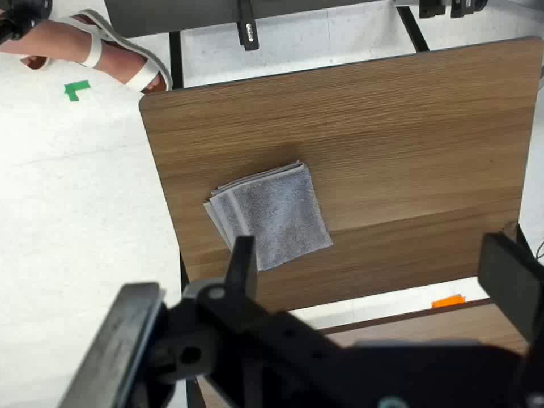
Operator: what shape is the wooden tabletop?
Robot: It's a rectangle with rounded corners.
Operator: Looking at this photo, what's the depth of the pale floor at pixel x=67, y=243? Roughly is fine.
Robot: Approx. 1519 millimetres
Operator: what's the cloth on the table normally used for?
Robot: wiping or drying things
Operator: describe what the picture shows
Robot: A wrist camera view looking down past a black gripper at a folded grey cloth on a brown wood-look table, with a pale floor around it and a person's sandaled feet at the top left.
